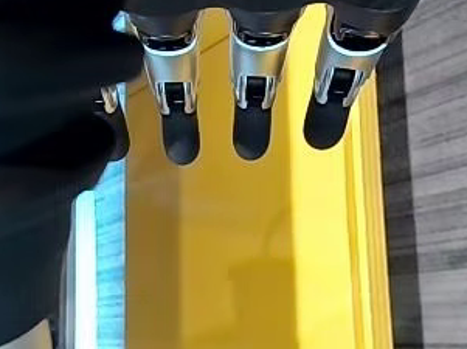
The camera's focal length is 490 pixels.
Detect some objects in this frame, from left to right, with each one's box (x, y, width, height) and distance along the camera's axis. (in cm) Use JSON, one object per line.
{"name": "black plastic part", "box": [161, 109, 39, 57], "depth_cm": 17.7}
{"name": "black plastic part", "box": [233, 102, 39, 59], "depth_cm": 18.0}
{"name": "black plastic part", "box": [304, 95, 47, 55], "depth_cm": 16.6}

